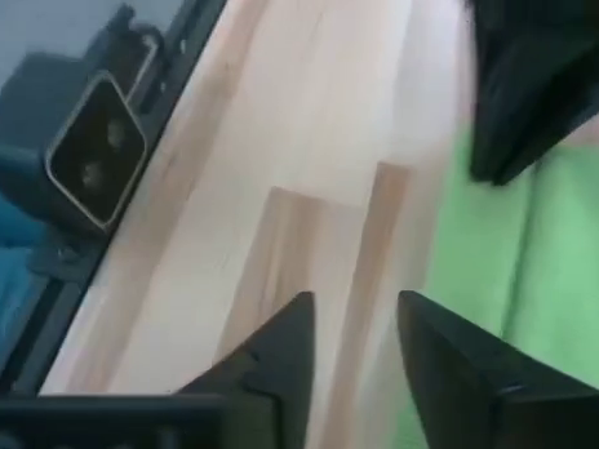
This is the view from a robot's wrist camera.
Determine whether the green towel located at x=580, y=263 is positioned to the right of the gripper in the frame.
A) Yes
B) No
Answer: A
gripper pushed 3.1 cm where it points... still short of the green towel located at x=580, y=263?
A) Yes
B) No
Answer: A
